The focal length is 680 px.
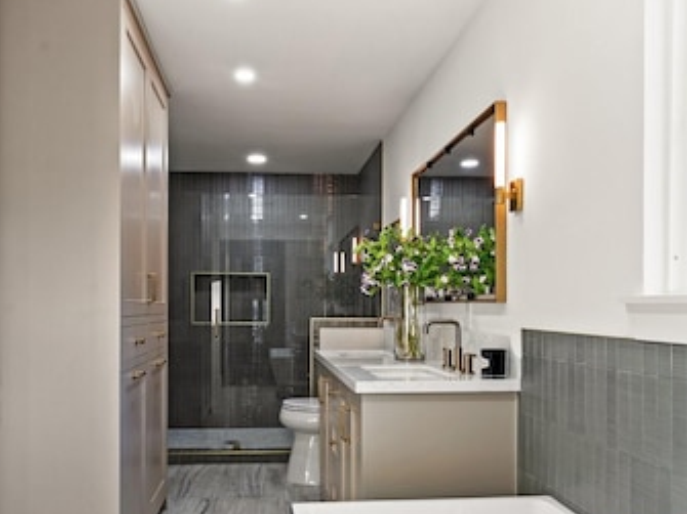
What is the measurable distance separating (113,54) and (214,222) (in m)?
2.91

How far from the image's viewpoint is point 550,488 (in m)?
2.13

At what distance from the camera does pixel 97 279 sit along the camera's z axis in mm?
2539

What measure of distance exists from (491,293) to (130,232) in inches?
59.4

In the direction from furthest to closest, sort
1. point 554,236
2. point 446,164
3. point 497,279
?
point 446,164
point 497,279
point 554,236

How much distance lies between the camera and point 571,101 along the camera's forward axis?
2.12 m

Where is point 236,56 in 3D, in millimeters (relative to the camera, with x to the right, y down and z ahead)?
(-532, -981, 3394)

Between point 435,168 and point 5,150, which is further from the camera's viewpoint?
point 435,168

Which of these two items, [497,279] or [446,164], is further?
[446,164]

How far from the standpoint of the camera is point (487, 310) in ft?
9.30

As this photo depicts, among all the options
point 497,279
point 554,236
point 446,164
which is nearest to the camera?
point 554,236

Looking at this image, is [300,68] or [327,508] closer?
[327,508]

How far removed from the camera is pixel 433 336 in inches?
140

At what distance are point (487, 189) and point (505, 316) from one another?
55cm

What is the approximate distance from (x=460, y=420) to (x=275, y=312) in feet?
10.6

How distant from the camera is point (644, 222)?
1.71m

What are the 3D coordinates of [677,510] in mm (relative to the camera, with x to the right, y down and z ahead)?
(759, 582, 1555)

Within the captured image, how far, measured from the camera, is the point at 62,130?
2.55 m

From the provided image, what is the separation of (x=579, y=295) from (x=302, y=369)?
3.63m

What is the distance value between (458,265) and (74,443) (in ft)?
5.61

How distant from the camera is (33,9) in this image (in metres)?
2.57

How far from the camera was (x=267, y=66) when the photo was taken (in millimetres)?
3538

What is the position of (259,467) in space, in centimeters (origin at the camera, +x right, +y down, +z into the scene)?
(-61, 154, 478)
